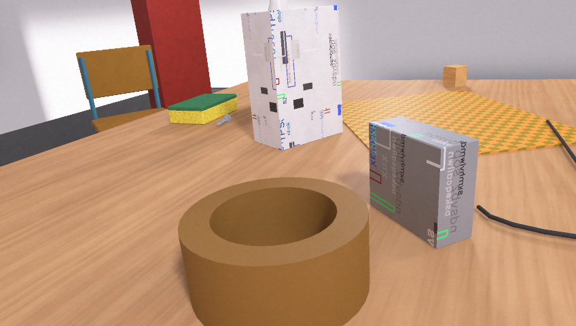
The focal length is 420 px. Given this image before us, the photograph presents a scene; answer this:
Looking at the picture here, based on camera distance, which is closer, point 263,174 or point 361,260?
point 361,260

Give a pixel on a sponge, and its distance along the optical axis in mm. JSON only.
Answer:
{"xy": [202, 109], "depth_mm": 663}

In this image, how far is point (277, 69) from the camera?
48.4cm

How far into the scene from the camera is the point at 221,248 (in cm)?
21.8

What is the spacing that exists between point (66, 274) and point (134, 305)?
7.3cm

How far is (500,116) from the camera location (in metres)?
0.575

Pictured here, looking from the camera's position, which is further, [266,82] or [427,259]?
[266,82]

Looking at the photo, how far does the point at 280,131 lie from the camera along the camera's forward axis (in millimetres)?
507

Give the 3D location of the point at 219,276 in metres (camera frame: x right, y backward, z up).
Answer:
(-0.034, -0.209, -0.056)

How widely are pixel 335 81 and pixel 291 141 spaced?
0.099 m

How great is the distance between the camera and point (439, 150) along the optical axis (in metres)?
0.264

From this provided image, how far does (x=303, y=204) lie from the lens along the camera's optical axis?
287mm

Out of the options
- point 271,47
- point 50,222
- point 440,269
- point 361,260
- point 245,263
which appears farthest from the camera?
point 271,47

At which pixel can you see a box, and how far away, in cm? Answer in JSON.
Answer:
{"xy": [293, 75], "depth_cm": 50.0}

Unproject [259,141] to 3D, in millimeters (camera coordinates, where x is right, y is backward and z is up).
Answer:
(-37, -552, 28)

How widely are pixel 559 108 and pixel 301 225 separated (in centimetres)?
49.9

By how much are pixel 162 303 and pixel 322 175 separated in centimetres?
21.9

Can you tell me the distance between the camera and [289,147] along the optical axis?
1.710ft

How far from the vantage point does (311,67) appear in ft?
1.682
